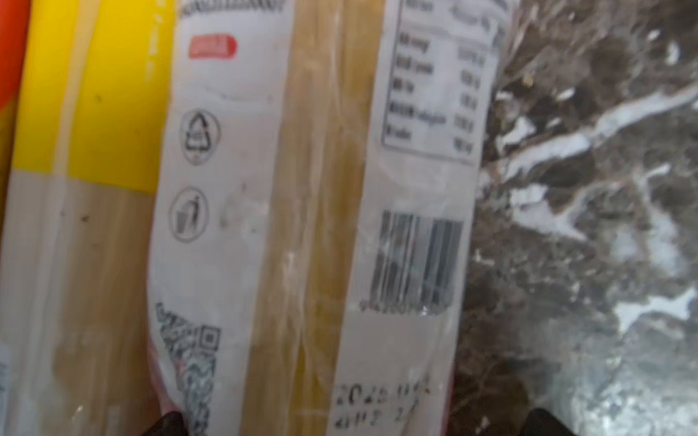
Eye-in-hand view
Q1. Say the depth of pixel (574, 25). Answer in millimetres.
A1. Measured from the camera, pixel (574, 25) is 95 mm away.

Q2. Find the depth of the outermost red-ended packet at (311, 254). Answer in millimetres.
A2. In camera coordinates, the outermost red-ended packet at (311, 254) has a depth of 68 mm.

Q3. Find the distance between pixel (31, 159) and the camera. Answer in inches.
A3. The estimated depth of pixel (31, 159) from the camera is 3.6 in.

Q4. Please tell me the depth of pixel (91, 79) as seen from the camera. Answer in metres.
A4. The z-distance from the camera to pixel (91, 79) is 0.087 m.

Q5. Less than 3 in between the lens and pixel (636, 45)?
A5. no

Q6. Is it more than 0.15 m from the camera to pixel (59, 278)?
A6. no

